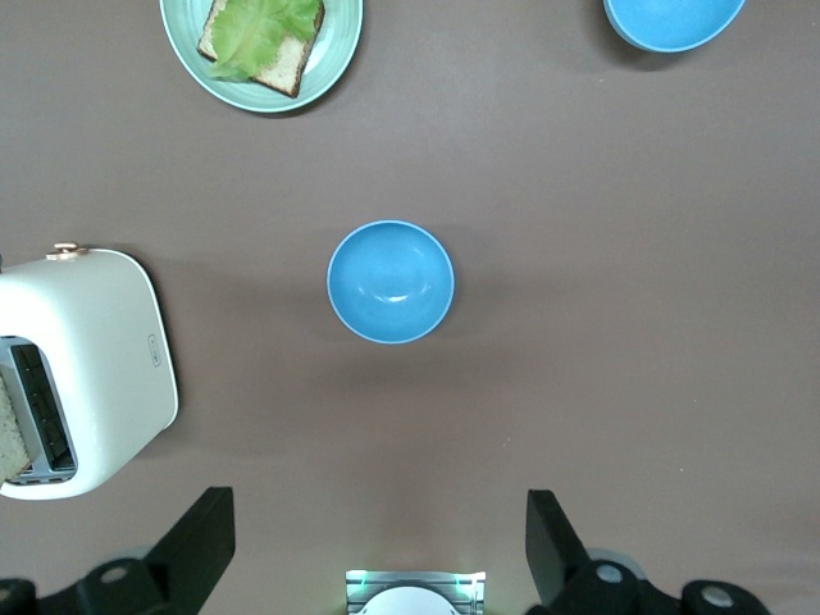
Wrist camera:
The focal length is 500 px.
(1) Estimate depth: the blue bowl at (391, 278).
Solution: 56.2 centimeters
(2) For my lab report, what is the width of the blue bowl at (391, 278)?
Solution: 13.6 centimeters
